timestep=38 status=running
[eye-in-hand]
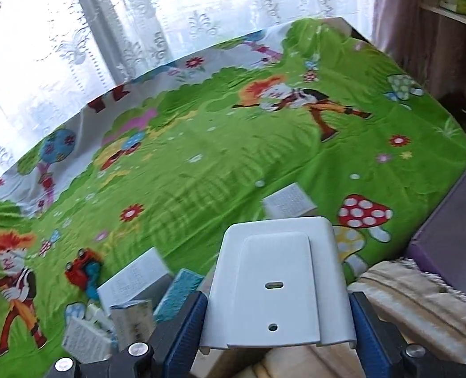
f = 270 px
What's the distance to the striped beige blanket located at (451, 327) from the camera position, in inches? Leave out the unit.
4.8
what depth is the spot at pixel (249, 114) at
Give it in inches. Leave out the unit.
18.5
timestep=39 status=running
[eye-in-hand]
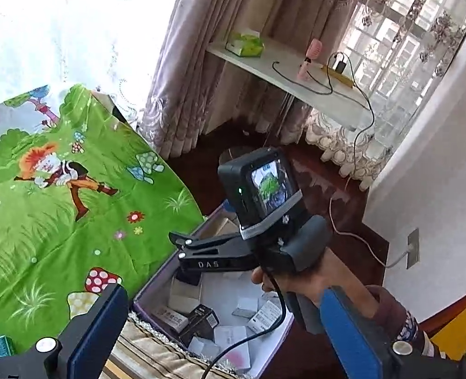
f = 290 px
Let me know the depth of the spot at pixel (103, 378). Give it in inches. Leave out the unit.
10.4
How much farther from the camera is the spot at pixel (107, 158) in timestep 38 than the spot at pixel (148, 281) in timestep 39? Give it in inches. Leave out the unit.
3.0
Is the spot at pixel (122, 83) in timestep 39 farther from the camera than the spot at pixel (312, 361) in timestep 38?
yes
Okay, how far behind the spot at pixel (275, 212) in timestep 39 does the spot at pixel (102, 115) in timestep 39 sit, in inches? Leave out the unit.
12.5
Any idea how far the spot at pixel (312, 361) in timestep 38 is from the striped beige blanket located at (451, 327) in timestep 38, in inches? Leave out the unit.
4.0
